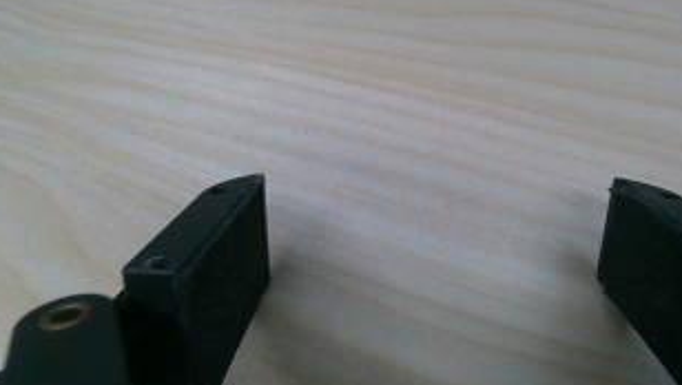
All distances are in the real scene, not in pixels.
pixel (355, 377) / pixel (304, 350) distance: 11 mm.
camera range to pixel (213, 368): 72 mm.
camera-to-pixel (370, 242) distance: 108 mm.
camera-nearest of pixel (211, 76) and pixel (355, 377): Pixel (355, 377).
depth at pixel (333, 224): 111 mm.
pixel (344, 49) range from camera: 136 mm.
Distance (pixel (213, 368), pixel (333, 224)): 46 mm.
pixel (304, 350) range from camera: 99 mm.
